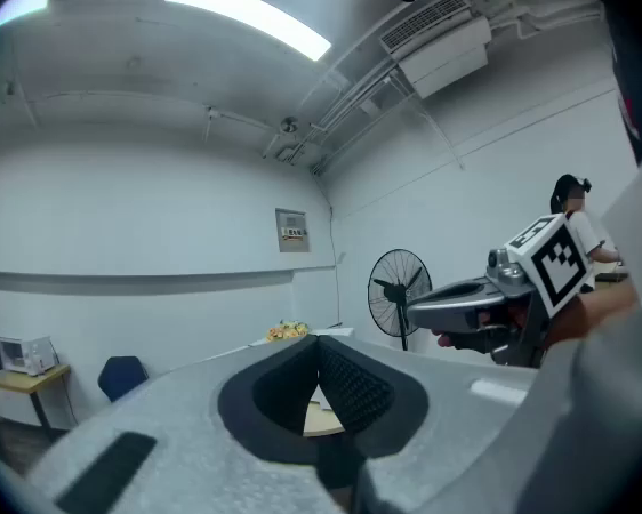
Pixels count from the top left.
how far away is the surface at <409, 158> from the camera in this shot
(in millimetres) The camera is 1691 mm from the surface at <409, 158>.
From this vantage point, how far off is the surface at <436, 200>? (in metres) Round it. 1.52 m, roughly.
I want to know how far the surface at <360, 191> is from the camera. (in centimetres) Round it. The camera is 220 cm from the surface at <360, 191>.
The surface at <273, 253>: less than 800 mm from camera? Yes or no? No.
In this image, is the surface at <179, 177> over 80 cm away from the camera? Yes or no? Yes.
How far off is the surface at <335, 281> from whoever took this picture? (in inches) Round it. Close to 95 in.
